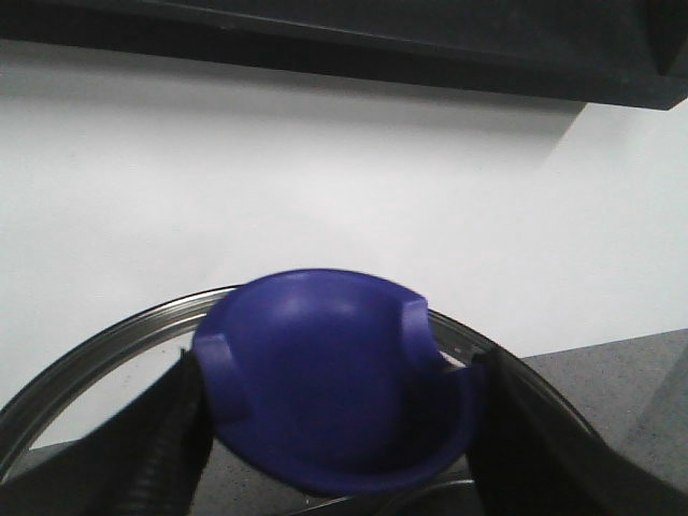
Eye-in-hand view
How far is pixel (595, 69) from where the picture was taken? Measure in mm. Just the number.
320
What's the distance from my viewpoint to pixel (505, 116)? Measure in mm. Just the number.
399
Depth to pixel (478, 463), please. Measure in mm. Just the number.
105
i need the depth for pixel (387, 76)
Measure in mm. Just the number.
279
